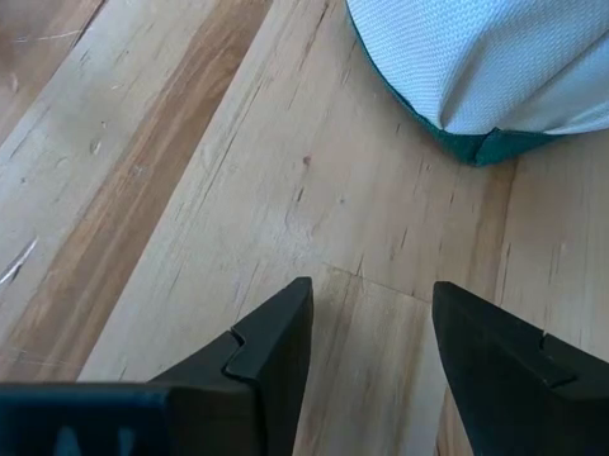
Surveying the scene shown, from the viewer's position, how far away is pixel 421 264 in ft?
0.40

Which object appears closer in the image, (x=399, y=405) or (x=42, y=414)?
(x=42, y=414)

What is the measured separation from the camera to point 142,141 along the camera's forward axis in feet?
0.40

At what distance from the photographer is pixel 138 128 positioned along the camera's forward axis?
12.2 cm

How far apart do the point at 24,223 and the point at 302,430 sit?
3.45 inches

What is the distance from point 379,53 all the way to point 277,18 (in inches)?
1.72

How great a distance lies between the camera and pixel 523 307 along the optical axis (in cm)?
12.3

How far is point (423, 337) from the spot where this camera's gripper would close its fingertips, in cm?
2.1

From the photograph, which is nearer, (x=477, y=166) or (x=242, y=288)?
(x=242, y=288)

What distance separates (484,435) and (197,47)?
0.13m

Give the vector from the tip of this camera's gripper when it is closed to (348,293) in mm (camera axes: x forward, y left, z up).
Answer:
(7, 6, 2)

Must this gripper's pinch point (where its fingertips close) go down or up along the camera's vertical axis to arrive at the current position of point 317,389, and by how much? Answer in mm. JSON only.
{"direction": "down", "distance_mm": 22}

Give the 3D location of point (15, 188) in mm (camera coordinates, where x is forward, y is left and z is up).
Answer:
(111, 74, 10)

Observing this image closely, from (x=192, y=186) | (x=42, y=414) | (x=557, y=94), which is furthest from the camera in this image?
(x=192, y=186)

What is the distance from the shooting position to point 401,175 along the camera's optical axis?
0.13 metres

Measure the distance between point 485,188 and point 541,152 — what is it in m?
0.03

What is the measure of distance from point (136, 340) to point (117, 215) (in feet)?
0.11

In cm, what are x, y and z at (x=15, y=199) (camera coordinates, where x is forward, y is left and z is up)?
(11.0, 7.4, 0.7)

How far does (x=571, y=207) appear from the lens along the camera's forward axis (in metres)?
0.14

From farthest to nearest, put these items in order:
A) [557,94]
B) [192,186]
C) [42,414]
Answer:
[192,186]
[557,94]
[42,414]

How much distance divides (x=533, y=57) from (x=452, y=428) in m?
0.10

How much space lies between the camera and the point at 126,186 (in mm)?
116

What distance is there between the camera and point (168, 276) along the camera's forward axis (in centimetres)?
11.0

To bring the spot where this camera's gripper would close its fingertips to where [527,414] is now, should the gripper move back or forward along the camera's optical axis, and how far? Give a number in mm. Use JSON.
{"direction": "back", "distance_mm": 47}

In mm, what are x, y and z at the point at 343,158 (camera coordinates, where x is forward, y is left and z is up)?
(129, -12, 22)

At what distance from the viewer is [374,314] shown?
11.5 cm

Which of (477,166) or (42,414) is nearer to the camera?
(42,414)
